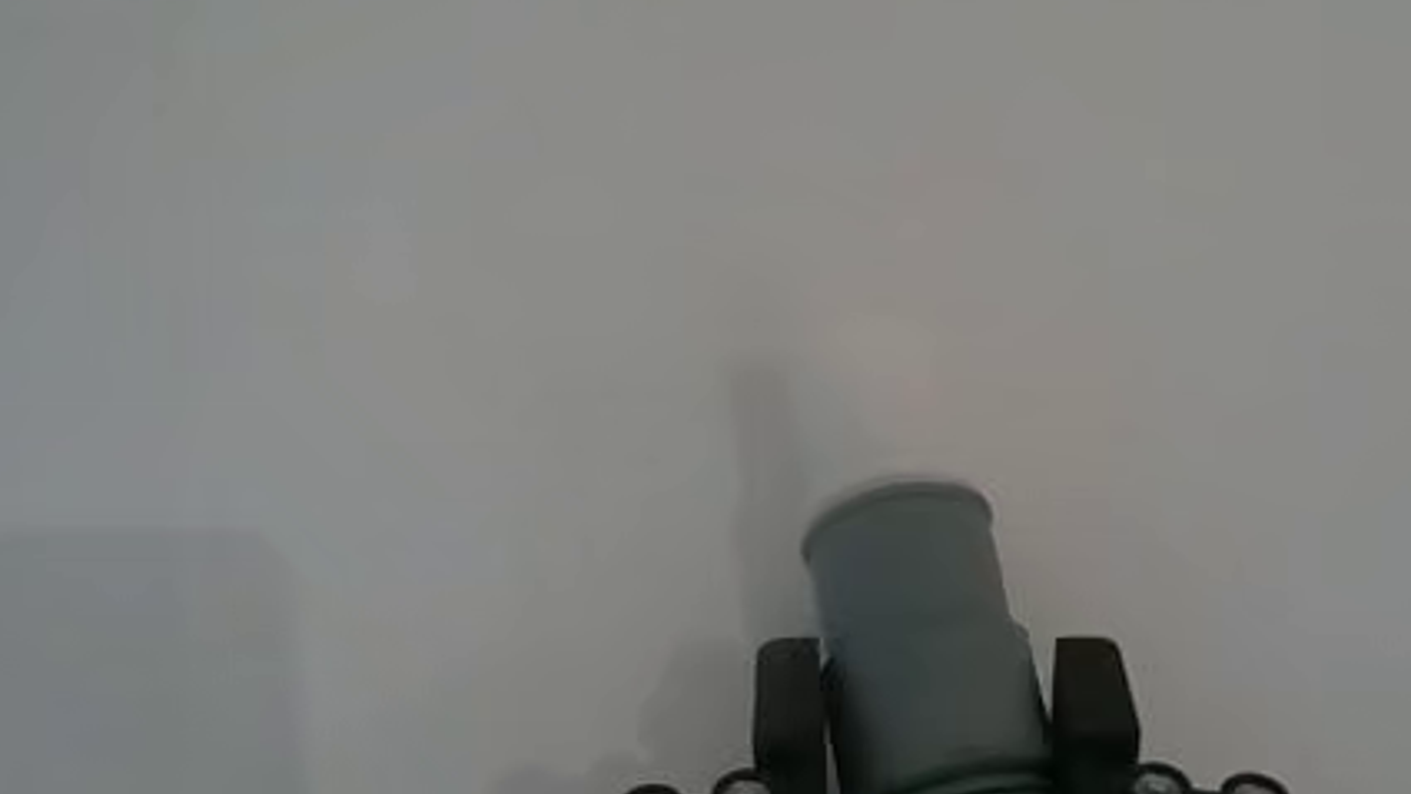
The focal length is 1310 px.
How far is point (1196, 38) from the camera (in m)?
0.239
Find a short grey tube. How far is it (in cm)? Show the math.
Pixel: (944, 749)
Edges: (839, 747), (1041, 708)
Size in pixels = √((1041 − 839)² + (747 − 708)²) = 206 px
True size ≈ 2.5 cm
Depth = focal length × true size ÷ size in pixels = 1310 × 2.5 ÷ 206 = 15.9 cm
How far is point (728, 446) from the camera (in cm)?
20.7
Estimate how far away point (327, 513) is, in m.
0.202
